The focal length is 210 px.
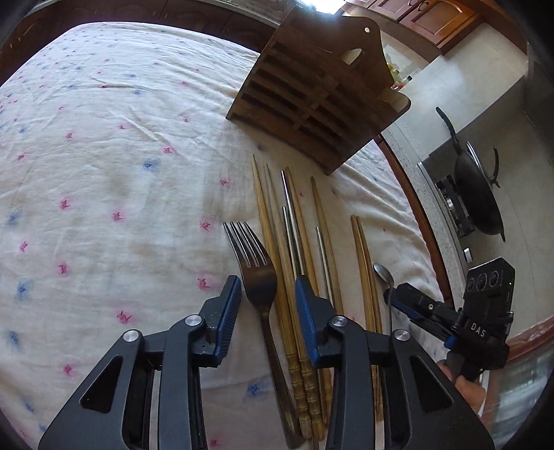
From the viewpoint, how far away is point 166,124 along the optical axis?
0.495ft

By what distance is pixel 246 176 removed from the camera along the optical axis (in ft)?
0.565

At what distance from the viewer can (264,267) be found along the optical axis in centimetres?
13.1

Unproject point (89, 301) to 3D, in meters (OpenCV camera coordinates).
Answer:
(-0.089, 0.037, 0.075)

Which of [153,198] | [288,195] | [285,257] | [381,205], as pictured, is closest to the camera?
[153,198]

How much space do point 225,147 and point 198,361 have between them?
0.530 feet

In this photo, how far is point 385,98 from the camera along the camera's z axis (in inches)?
7.17

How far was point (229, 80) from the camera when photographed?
24.0 centimetres

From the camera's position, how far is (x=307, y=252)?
16.7 cm

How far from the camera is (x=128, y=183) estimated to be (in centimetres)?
11.4

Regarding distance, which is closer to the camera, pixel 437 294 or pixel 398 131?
pixel 437 294

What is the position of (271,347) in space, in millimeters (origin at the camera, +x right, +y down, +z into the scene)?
(3, 74, 116)

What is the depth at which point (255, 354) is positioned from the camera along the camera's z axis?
0.363ft

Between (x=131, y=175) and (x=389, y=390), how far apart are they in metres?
0.174

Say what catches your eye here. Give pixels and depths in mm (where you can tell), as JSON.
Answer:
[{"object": "white floral cloth", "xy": [104, 173], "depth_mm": 106}, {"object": "black wok", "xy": [478, 197]}, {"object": "dark metal fork", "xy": [258, 277], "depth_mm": 127}, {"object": "slatted wooden utensil holder", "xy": [312, 100], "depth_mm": 174}]

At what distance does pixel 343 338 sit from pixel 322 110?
19.3 centimetres

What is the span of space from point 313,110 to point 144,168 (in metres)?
0.159
